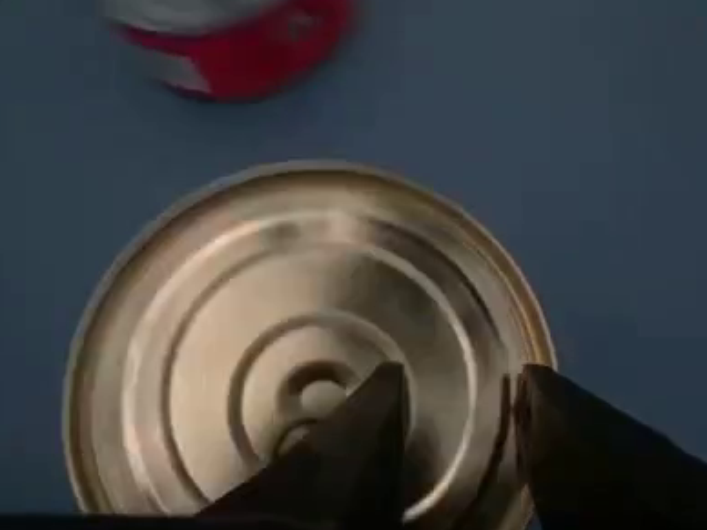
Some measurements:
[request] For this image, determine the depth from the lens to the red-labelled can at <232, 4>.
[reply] approximately 6.5 inches
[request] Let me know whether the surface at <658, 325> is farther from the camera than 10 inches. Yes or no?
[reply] no
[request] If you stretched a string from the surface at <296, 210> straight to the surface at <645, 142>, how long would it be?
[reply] approximately 3.6 inches
